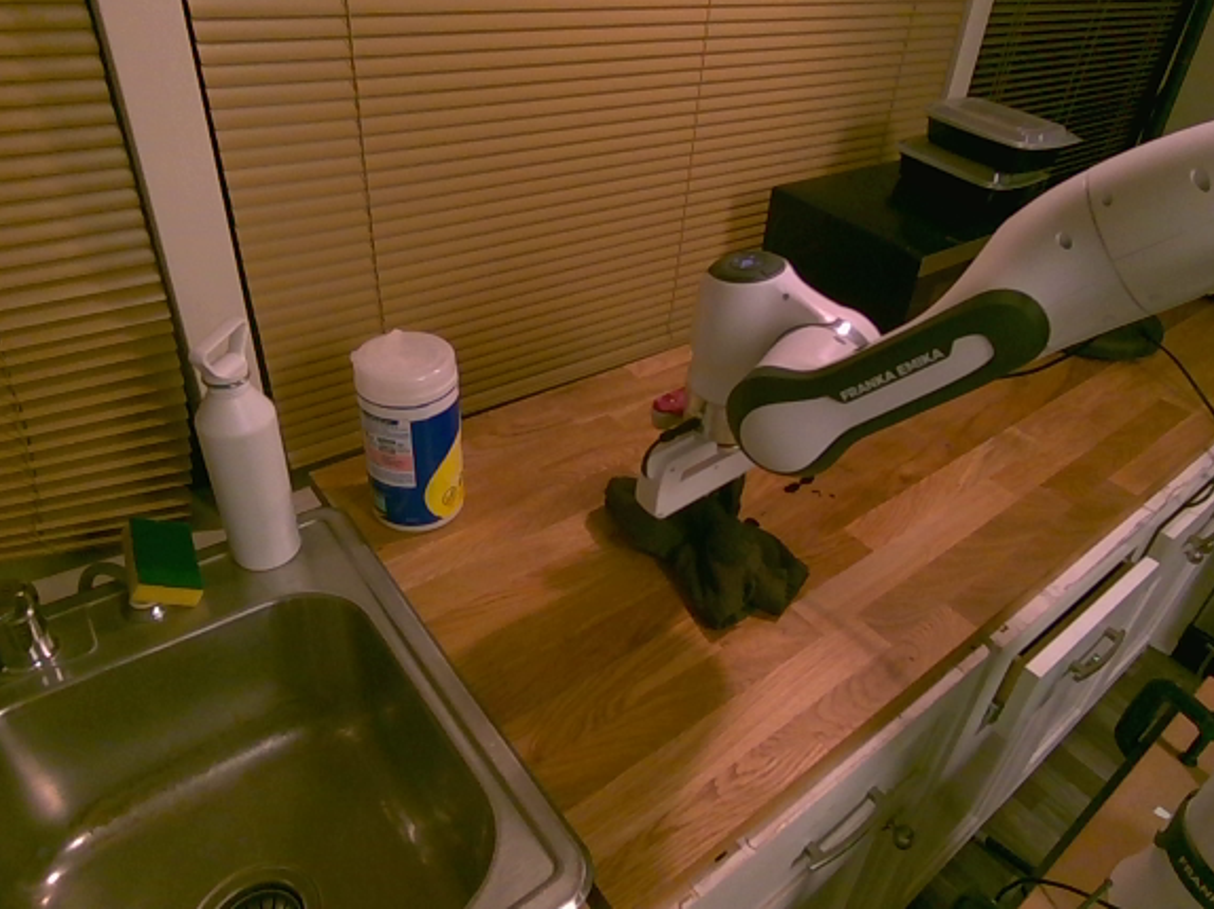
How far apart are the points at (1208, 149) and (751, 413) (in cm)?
34.1
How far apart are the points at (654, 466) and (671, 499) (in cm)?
4.5
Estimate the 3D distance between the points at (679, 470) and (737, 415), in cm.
14.3
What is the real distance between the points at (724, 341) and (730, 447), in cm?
13.1
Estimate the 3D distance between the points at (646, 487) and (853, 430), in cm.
25.1
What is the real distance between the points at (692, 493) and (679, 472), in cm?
4.4
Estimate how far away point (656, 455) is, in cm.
80.0
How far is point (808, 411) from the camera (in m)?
0.645
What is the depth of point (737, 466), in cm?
87.4
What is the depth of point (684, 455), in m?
0.805
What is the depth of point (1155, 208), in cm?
52.2
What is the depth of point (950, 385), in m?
0.596
